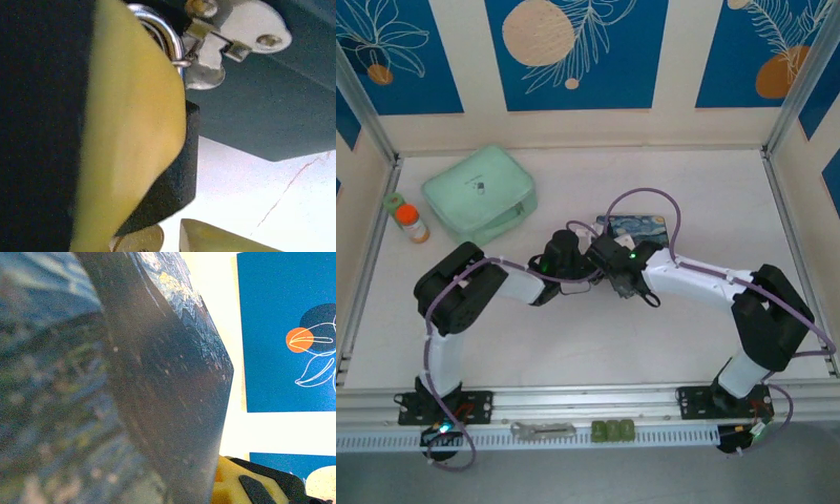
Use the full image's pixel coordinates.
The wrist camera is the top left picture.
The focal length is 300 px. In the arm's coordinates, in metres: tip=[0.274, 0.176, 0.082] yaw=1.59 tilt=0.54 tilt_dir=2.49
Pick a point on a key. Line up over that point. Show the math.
Key: at (134, 248)
Going straight down, the gripper lands at: (150, 233)
Error right in the image: about -0.007 m
Error up in the image: about -0.001 m
Image right, in the arm's axes = (cos(yaw), sin(yaw)) = (cos(1.59), sin(1.59)) = (-0.019, 1.000)
Image up, in the arm's axes = (-sin(yaw), cos(yaw)) = (-1.000, -0.019)
Move = error right * image right + error up * image up = -0.007 * (-0.019, 1.000) + (-0.001) * (-1.000, -0.019) = (0.001, -0.007) m
Target = tip + move = (0.274, 0.176) + (0.001, -0.007) = (0.275, 0.169) m
Length of the move = sqrt(0.001^2 + (-0.007)^2) = 0.007 m
Lined up before moving (within 0.02 m)? 0.007 < 0.02, so yes
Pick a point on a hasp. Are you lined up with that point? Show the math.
Hasp: at (234, 27)
Going straight down, the gripper lands at: (150, 233)
Error right in the image: about 0.012 m
Error up in the image: about 0.059 m
Image right, in the arm's axes = (cos(yaw), sin(yaw)) = (cos(1.59), sin(1.59)) = (-0.019, 1.000)
Image up, in the arm's axes = (-sin(yaw), cos(yaw)) = (-1.000, -0.019)
Move = error right * image right + error up * image up = 0.012 * (-0.019, 1.000) + 0.059 * (-1.000, -0.019) = (-0.059, 0.011) m
Target = tip + move = (0.274, 0.176) + (-0.059, 0.011) = (0.215, 0.187) m
Length of the move = sqrt((-0.059)^2 + 0.011^2) = 0.060 m
Lined up (within 0.02 m)? 0.060 >= 0.02, so no
